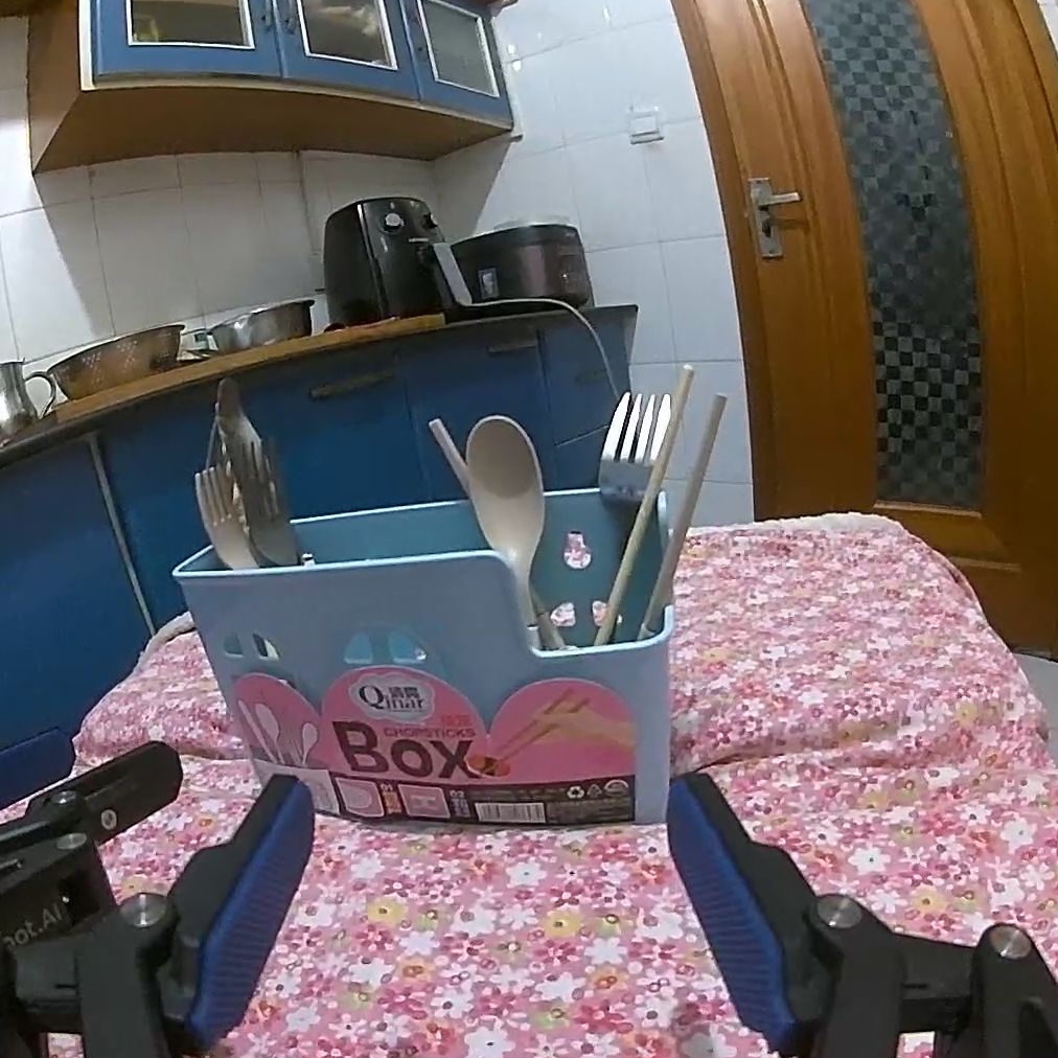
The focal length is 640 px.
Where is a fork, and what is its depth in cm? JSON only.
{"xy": [639, 429], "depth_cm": 23.6}
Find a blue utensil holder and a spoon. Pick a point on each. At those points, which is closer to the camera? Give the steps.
Blue utensil holder: at (394, 589), depth ~ 20.5 cm
Spoon: at (505, 480), depth ~ 24.0 cm
Comparison: 20.5 < 24.0
Closer to the camera: blue utensil holder
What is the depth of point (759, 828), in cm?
20.7
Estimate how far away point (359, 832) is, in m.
0.250
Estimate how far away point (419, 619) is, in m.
0.208
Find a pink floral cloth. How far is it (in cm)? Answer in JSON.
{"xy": [487, 1042], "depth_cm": 15.4}
